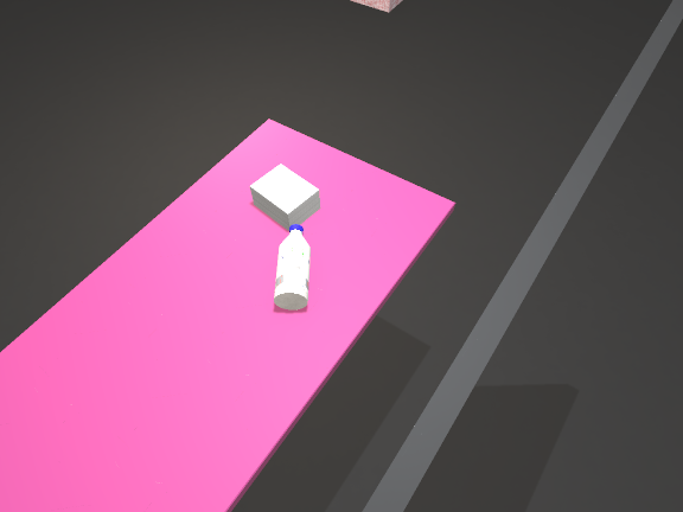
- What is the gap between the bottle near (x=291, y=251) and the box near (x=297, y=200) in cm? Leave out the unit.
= 1.6
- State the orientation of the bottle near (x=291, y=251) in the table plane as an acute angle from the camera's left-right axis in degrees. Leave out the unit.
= 90
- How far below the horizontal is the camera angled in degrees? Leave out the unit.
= 54
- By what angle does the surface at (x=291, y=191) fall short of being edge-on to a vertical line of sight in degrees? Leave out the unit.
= 90
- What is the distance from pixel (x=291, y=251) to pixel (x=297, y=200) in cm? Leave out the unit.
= 14.1
